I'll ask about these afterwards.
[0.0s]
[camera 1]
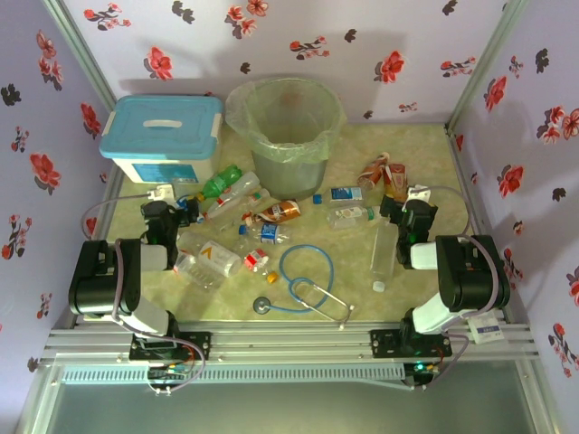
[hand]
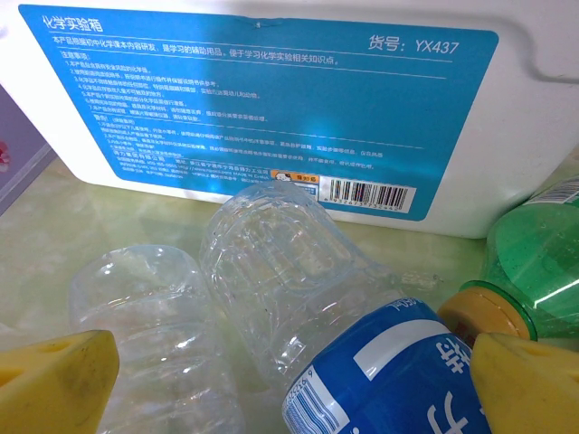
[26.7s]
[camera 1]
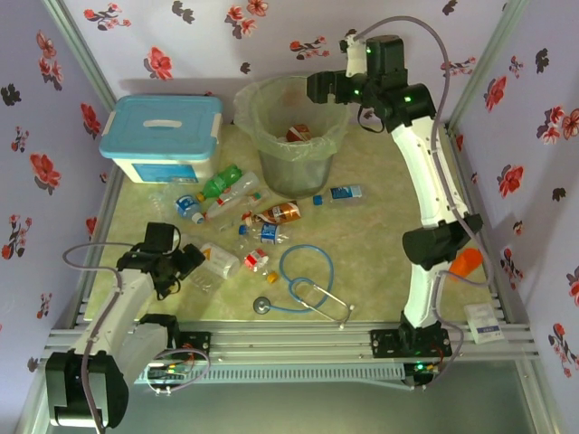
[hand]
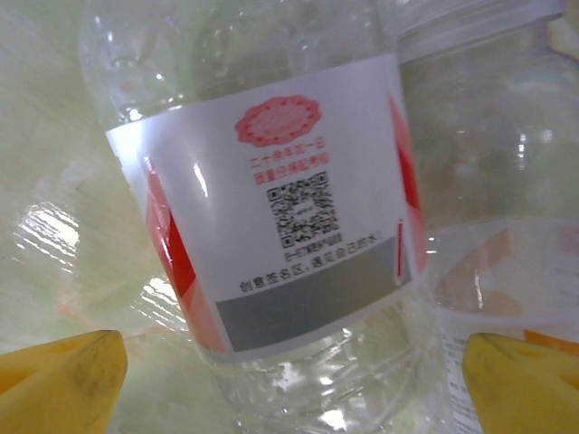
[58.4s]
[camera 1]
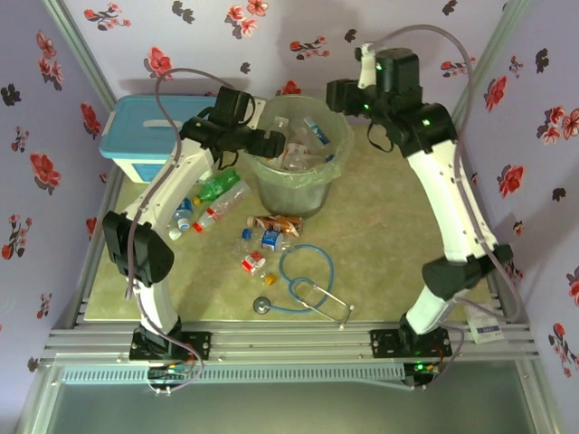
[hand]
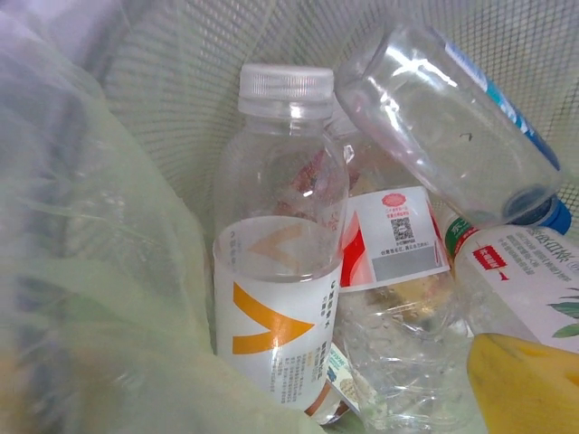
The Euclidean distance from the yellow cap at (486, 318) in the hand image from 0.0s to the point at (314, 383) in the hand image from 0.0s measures 6.9 cm.
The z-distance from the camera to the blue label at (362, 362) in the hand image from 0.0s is 10.0 cm.
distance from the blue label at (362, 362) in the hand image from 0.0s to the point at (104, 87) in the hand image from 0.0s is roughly 16.1 cm
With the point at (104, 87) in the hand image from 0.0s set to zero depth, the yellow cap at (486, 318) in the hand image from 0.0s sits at -3.8 cm.
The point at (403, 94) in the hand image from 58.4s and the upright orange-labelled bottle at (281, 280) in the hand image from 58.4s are 9.8 cm apart.
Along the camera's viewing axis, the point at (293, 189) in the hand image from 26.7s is 6.2 cm out.
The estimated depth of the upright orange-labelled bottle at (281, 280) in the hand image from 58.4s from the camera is 16.0 cm.
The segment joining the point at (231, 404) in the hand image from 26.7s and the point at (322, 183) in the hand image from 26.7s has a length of 11.5 cm.
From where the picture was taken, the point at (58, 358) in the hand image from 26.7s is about 7.3 cm away.
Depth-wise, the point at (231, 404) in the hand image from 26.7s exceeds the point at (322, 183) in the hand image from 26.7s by 7.6 cm.
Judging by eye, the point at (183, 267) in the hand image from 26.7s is 6.5 cm from the camera.
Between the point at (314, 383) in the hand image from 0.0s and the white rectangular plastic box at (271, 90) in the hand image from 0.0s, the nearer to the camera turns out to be the point at (314, 383) in the hand image from 0.0s.
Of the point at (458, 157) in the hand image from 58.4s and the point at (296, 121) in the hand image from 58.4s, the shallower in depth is the point at (296, 121) in the hand image from 58.4s.
